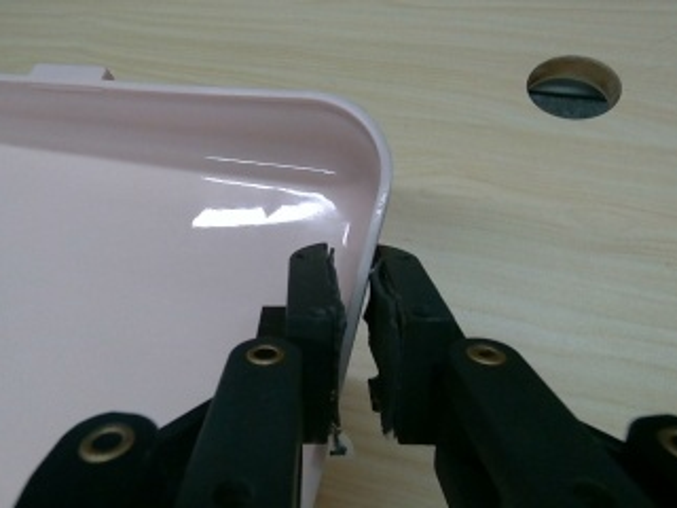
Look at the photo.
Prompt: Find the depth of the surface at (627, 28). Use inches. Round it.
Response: about 11 in

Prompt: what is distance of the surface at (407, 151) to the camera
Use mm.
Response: about 271 mm

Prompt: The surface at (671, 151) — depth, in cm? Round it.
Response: about 25 cm

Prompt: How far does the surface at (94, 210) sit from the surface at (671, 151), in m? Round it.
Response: about 0.28 m

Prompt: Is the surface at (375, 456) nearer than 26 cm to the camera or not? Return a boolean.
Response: true

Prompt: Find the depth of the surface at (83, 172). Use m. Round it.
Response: about 0.19 m

